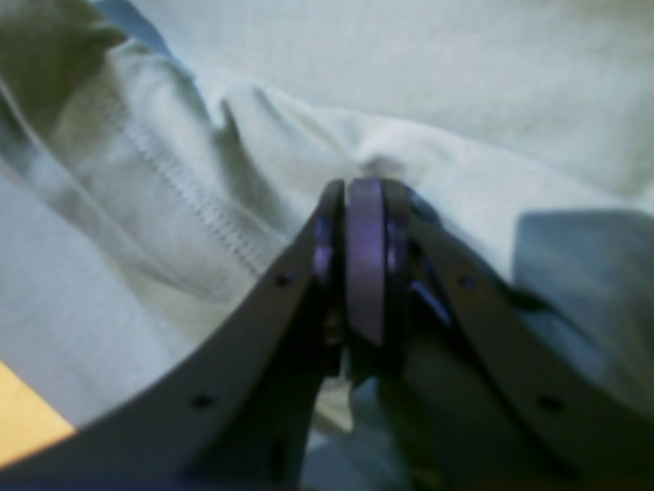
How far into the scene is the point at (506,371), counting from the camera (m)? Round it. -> 0.06 m.
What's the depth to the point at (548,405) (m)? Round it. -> 0.06 m.
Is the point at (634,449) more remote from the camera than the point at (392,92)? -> No.
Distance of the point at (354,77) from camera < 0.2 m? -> Yes.
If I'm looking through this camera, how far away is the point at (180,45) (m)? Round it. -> 0.15 m.
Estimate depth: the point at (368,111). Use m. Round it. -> 0.13 m.
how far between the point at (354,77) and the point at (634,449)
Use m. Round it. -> 0.11 m.
